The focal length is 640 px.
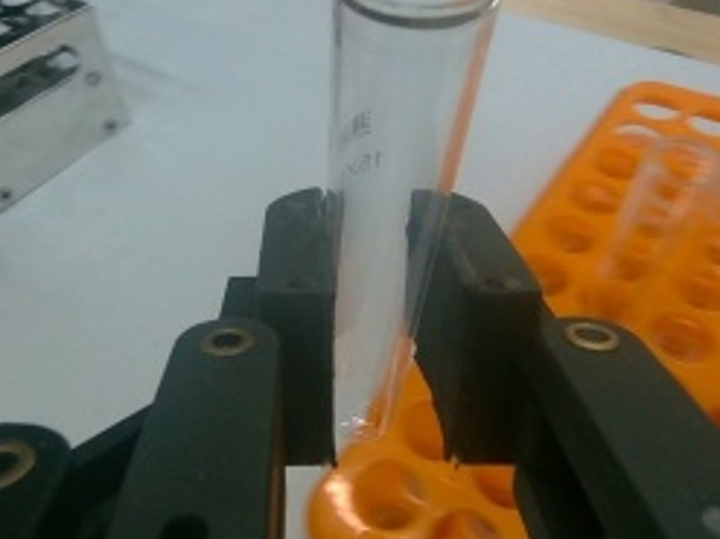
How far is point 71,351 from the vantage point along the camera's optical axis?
25.7 centimetres

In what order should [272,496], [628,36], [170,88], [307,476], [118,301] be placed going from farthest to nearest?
[628,36] > [170,88] > [118,301] > [307,476] > [272,496]

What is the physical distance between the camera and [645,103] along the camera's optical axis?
277 millimetres

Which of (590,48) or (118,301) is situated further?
(590,48)

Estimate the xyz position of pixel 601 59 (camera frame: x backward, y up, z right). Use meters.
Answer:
(-0.384, 0.126, 0.145)

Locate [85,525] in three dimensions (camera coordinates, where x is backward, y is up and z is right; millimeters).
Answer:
(-62, -25, -27)

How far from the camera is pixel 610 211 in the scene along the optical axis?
0.761 feet

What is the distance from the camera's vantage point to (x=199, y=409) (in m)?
0.06

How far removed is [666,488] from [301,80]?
36.2cm

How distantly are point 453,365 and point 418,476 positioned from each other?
96 millimetres

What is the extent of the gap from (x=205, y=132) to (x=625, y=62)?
0.25 metres

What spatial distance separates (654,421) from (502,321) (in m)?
0.02

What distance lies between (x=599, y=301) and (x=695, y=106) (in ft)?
0.40

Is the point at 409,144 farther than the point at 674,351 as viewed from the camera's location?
No

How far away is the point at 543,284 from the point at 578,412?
153 mm

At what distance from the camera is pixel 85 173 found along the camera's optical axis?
13.12 inches

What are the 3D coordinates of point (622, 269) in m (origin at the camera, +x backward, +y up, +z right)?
(-0.213, 0.000, 0.086)

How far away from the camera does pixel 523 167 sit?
1.056 ft

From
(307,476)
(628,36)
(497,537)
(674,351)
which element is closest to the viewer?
(497,537)

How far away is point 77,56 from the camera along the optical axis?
31.6 centimetres

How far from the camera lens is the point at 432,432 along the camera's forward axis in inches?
7.03

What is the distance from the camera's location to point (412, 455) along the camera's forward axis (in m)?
0.17

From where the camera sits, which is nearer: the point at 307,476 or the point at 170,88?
the point at 307,476
